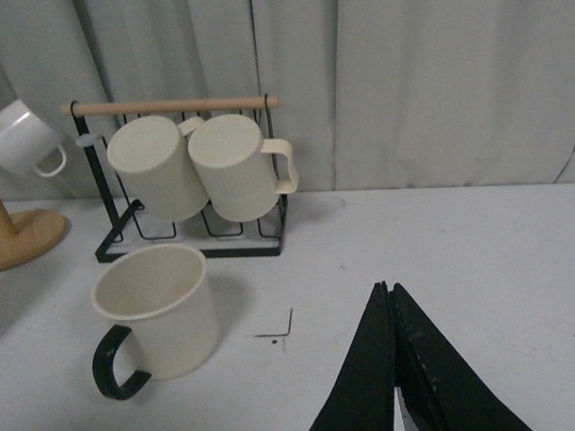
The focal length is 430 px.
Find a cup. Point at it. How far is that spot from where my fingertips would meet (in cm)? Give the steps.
Where the fingertips would meet: at (369, 291), depth ≈ 10.0 cm
Cup: at (155, 297), depth ≈ 40.8 cm
Ahead = object depth − fingertip depth = 40.8 − 10.0 = 30.8 cm
Right of the fingertips ≈ -18.3 cm
Down from the fingertips ≈ 7.5 cm
Total distance = √(ahead² + right² + down²) = √(30.8² + (-18.3)² + 7.5²) = 36.6 cm
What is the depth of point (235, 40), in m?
0.484
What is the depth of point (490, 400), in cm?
6.3
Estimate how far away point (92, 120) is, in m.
0.496
